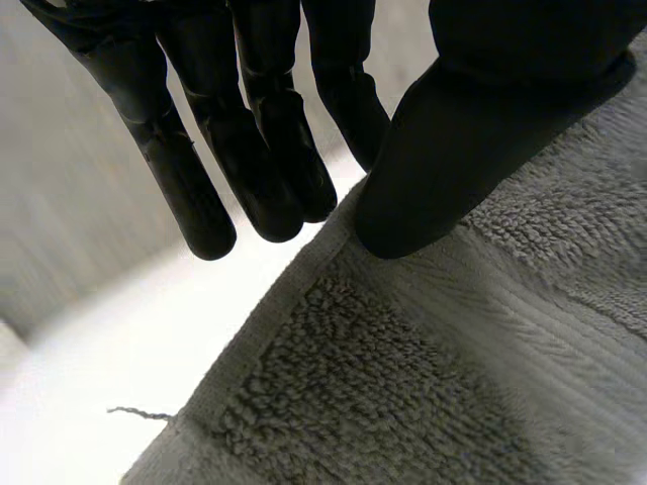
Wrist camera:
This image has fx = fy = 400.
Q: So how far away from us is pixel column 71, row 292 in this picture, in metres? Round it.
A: 0.63 metres.
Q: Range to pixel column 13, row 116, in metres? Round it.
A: 0.55 metres.
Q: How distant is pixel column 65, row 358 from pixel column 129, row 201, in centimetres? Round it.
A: 25 centimetres.
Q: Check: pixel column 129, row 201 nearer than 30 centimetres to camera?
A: Nope.
